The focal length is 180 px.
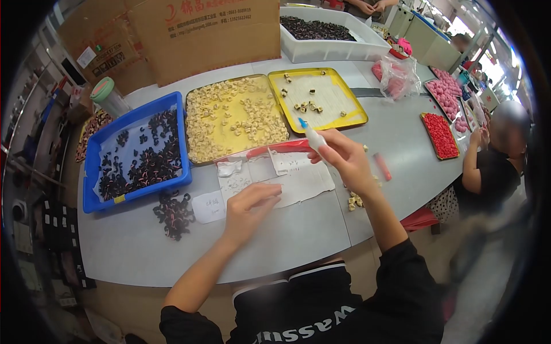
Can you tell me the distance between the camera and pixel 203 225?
333 mm

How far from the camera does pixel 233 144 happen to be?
0.395 m

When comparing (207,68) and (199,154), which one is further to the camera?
(207,68)

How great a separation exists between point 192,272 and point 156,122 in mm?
383

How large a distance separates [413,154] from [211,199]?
0.586m

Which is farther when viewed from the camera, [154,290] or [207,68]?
[207,68]

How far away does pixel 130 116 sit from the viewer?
14.57 inches

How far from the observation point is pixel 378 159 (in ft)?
1.315

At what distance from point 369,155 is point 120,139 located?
69.1 centimetres

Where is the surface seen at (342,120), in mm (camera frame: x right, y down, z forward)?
(196, -130, 430)

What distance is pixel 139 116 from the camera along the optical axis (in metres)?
0.382

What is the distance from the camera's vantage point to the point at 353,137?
43.0cm

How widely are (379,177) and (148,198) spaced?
0.554 meters

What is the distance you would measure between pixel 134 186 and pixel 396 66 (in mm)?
924

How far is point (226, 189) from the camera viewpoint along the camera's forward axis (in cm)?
36.3

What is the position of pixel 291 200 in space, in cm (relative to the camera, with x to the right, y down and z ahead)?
(4.5, 6.3, 36.0)

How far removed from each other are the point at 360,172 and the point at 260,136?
23.7 cm

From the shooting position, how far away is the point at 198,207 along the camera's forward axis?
33.7cm

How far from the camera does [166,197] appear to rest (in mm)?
344

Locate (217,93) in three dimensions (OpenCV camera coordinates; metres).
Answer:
(-0.139, -0.206, 0.434)
